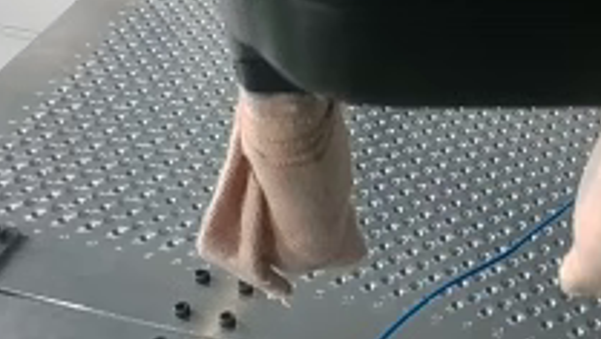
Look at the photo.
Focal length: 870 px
| camera range to the spot at x=452, y=199 | 64 centimetres |
| the spot at x=188, y=245 camera distance | 61 centimetres |
| measured distance the spot at x=188, y=245 to the spot at x=501, y=147 | 26 centimetres |
| depth of the spot at x=450, y=159 | 68 centimetres |
| depth to the spot at x=507, y=205 | 64 centimetres |
| viewer distance to the spot at x=501, y=147 | 69 centimetres |
| camera depth of the spot at x=44, y=231 | 63 centimetres |
| the spot at x=21, y=205 distance to camera | 65 centimetres |
